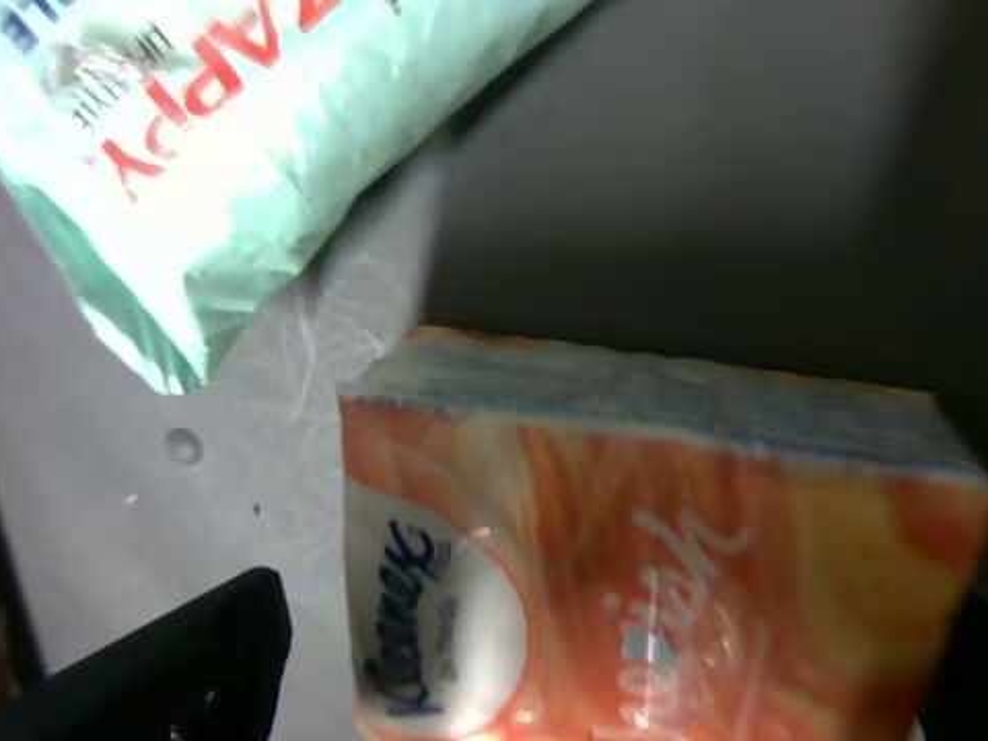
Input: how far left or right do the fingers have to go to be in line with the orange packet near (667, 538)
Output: 1.0 cm right, approximately.
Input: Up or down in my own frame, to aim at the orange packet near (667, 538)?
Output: Looks like up.
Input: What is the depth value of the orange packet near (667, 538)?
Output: Depth: 7.3 cm.
